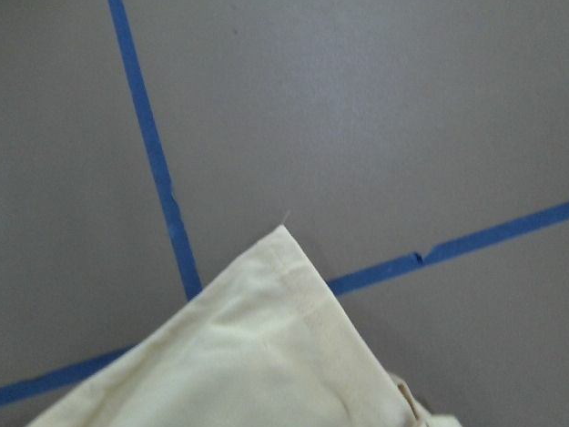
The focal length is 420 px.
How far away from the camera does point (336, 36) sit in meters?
0.28

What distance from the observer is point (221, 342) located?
0.21m

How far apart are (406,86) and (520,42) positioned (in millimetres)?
82

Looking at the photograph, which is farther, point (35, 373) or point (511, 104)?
point (511, 104)

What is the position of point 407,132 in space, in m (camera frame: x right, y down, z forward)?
(0.075, -0.049, 0.256)

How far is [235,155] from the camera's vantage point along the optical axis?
0.26 meters

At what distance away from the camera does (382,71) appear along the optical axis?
0.27m

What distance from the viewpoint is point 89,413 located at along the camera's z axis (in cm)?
20.8

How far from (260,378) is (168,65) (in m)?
0.20

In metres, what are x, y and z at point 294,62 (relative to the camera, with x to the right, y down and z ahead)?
(0.007, -0.098, 0.273)

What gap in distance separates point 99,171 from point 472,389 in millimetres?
242

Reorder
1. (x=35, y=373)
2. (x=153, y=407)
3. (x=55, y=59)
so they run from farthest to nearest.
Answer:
1. (x=55, y=59)
2. (x=35, y=373)
3. (x=153, y=407)

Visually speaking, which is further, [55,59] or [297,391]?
[55,59]

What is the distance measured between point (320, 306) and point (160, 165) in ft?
0.42

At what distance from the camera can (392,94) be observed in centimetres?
26.4

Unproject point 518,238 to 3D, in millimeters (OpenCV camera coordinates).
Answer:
(131, 14, 236)

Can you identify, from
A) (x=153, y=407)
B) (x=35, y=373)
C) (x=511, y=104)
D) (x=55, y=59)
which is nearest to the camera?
(x=153, y=407)

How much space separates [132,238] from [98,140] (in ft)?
0.23

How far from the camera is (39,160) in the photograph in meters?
0.26

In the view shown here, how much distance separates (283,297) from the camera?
217 mm

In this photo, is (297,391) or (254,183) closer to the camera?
(297,391)

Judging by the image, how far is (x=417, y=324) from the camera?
224 mm

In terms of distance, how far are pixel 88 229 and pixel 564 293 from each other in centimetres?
26.9
